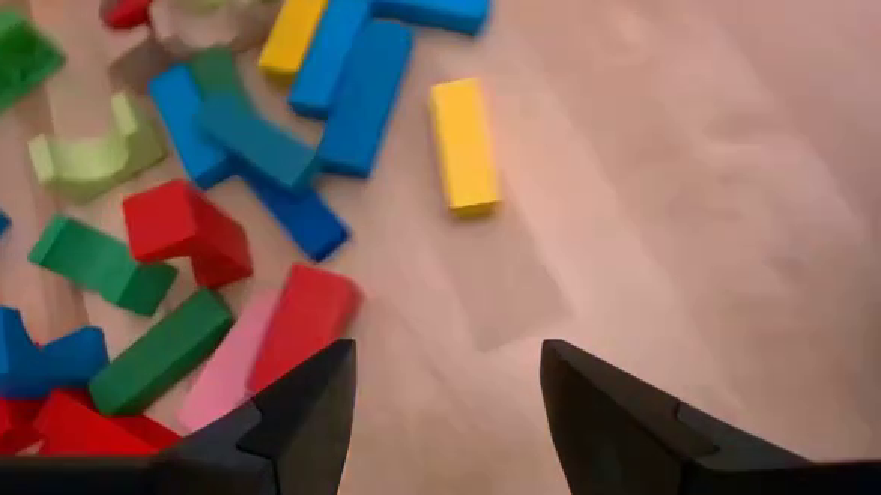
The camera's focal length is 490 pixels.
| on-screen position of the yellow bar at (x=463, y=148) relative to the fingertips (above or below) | above |
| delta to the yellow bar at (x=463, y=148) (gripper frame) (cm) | 2.0 right / 2.8 up / 15.7 forward |
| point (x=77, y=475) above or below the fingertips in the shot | below |
